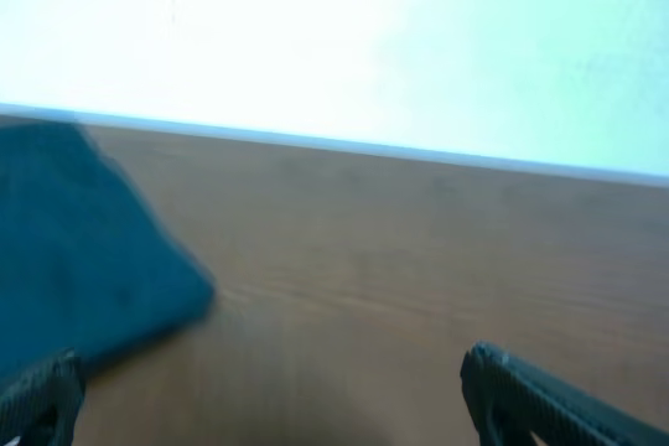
Are my finger tips less than 8.4 cm off from the blue cloth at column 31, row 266?
=> No
